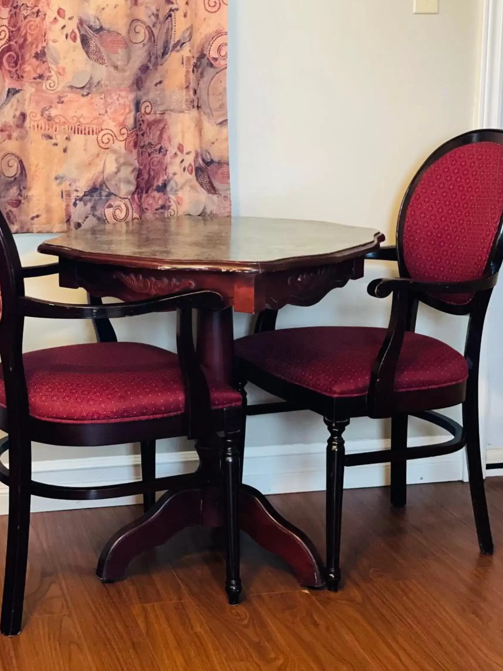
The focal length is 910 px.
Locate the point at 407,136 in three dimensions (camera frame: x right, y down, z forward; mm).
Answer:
(441, -561, 2551)

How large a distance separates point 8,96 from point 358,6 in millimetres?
974

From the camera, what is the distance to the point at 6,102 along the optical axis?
7.31 ft

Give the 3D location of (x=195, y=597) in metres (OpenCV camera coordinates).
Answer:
(-0.12, 0.57, 1.98)

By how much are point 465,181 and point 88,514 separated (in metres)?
1.32

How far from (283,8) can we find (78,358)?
43.9 inches

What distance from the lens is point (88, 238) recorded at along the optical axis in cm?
205

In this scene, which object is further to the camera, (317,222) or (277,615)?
(317,222)

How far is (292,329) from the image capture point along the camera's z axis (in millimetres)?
2291

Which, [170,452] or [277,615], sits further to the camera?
[170,452]

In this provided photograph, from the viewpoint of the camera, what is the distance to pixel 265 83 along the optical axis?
2.44 metres

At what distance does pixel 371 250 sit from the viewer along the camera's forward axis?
1967 mm

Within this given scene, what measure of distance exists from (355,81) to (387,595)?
1.35m

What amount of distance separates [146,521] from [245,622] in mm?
338

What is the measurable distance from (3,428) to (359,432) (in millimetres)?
1187

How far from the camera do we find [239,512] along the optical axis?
2.09 metres

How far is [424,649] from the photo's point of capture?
179cm

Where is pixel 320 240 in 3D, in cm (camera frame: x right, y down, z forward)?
(15, -21, 200)

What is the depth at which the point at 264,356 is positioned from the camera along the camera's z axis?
2.15 meters

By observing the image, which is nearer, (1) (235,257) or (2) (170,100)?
(1) (235,257)

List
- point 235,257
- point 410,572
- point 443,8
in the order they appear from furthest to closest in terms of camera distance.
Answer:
1. point 443,8
2. point 410,572
3. point 235,257

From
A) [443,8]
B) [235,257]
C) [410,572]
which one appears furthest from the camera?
[443,8]

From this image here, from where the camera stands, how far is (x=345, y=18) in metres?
2.45
